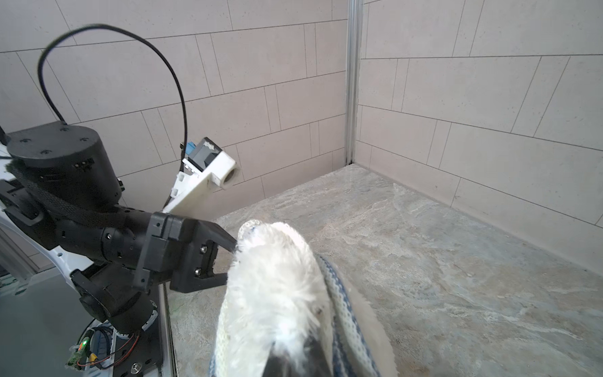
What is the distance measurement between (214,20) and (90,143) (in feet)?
1.75

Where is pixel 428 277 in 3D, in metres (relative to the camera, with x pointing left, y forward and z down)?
(-0.251, 0.453, 0.167)

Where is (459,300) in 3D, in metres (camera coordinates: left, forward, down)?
(-0.284, 0.409, 0.189)

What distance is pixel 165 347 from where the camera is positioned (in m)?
0.36

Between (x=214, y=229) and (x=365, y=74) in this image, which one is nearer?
(x=214, y=229)

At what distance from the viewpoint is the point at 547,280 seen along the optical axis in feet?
1.43

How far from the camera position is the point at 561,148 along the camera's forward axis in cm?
45.8

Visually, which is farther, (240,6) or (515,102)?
(240,6)

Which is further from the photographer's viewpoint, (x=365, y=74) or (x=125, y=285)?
(x=365, y=74)

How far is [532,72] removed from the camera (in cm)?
46.8

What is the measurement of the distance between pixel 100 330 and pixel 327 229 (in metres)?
0.50

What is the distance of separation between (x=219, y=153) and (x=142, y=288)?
133mm

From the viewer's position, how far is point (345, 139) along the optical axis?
36.49 inches

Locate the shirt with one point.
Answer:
(340,304)

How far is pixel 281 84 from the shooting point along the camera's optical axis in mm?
724

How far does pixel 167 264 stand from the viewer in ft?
0.63

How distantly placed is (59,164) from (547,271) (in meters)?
0.73

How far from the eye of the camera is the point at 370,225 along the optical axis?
23.42 inches
